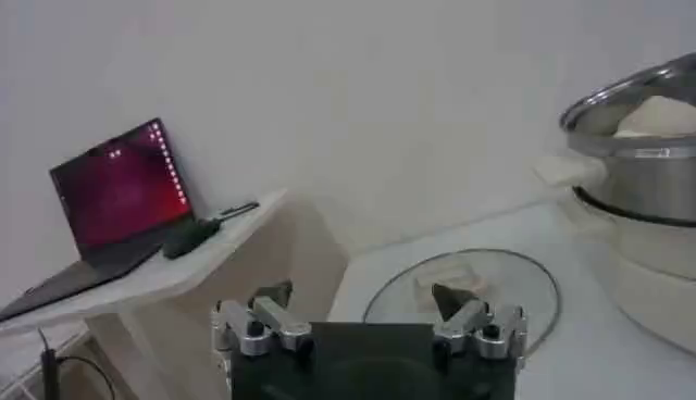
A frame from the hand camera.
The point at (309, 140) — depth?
76.3 centimetres.
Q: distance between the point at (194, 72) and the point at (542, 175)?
71.3 centimetres.
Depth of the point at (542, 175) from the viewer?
33.8 centimetres.
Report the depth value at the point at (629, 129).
40.7 centimetres.
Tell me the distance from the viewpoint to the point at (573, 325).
40.9 centimetres.
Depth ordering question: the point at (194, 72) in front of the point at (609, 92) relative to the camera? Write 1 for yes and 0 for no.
0
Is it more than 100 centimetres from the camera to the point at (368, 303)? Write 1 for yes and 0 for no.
0
